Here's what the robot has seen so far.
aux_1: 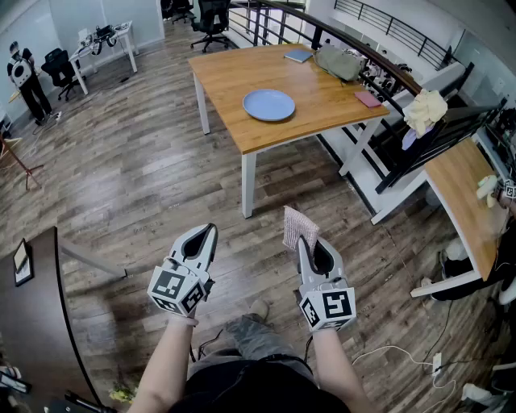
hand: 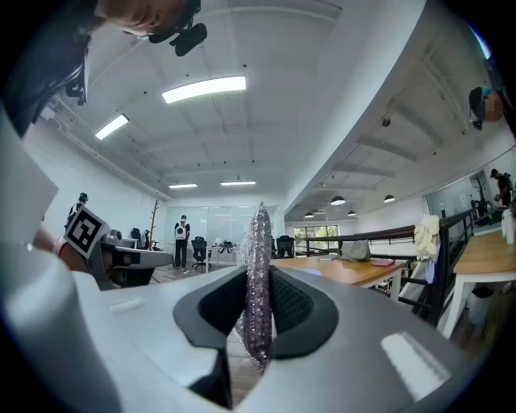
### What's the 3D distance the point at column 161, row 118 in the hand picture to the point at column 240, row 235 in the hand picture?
about 4.48 m

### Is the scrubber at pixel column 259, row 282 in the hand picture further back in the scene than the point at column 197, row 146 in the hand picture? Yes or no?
no

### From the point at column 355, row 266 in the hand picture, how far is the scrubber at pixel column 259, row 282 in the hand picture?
about 1.06 m

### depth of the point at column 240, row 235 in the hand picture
about 4.49 m

